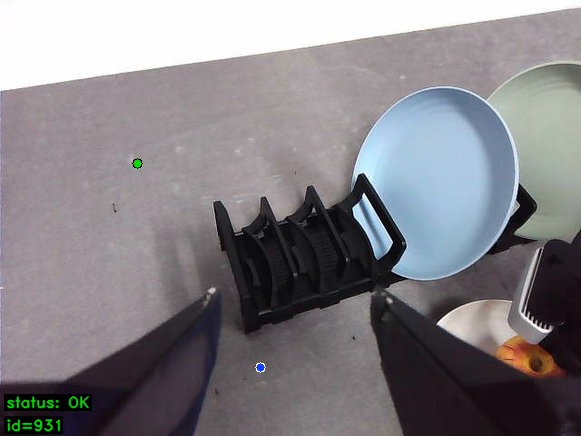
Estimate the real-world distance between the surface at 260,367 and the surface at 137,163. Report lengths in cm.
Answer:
33.3
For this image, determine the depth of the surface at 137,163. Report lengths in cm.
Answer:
57.5
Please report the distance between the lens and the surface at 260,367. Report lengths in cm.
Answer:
41.6
